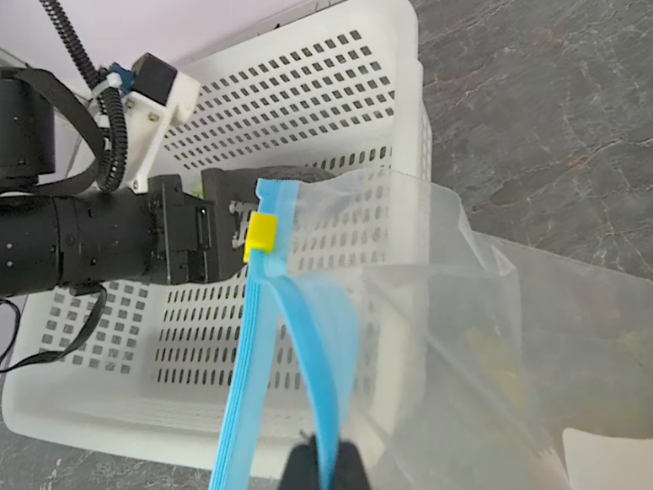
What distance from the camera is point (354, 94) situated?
0.41 metres

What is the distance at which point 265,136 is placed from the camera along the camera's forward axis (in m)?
0.48

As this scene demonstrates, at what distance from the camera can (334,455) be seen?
92mm

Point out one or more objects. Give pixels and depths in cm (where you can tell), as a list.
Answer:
- blue zipper (246, 411): 12.4 cm
- clear zip-top bag (510, 349)
- yellow slider (261, 234)

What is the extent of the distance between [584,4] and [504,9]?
2.27 inches

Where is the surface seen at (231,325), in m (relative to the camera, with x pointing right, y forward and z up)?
(-0.078, 0.481, -0.058)

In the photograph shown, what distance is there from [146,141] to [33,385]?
21.4 centimetres

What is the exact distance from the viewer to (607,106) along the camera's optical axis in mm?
348

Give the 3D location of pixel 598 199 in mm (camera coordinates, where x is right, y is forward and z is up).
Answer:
(160, 336, 27)

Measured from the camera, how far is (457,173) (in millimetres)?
396

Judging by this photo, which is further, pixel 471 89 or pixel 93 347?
pixel 93 347

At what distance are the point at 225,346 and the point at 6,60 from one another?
534 millimetres

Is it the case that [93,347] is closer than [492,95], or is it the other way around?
[492,95]

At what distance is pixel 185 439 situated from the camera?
32.9cm

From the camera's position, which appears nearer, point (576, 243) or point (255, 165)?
point (576, 243)

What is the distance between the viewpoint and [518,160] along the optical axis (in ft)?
1.22

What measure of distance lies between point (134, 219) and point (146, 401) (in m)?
0.21

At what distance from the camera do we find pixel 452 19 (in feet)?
1.44
